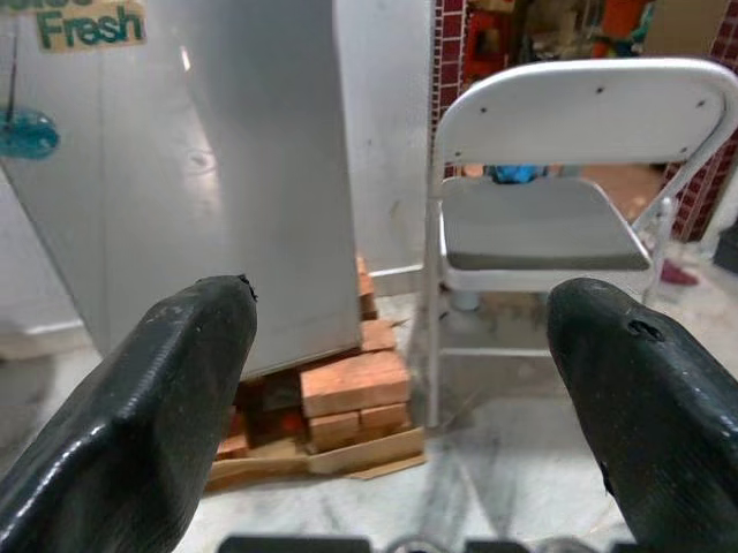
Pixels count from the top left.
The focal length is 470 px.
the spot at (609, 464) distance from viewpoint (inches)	3
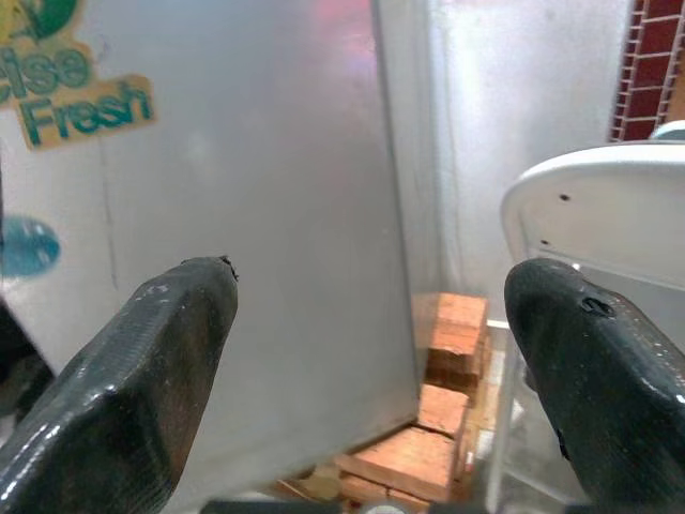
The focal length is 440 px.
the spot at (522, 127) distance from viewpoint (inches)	34
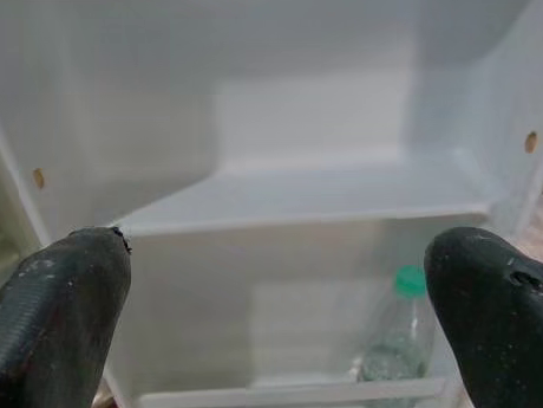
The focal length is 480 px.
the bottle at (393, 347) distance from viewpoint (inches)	20
